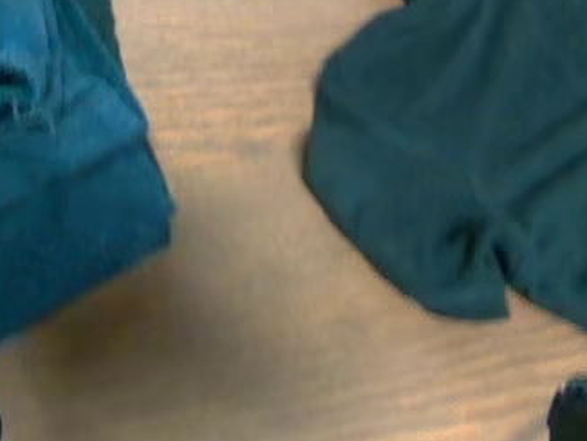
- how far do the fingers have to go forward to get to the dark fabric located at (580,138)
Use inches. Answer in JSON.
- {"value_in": 11.8}
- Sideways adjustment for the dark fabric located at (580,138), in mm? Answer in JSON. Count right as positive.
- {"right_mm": 203}
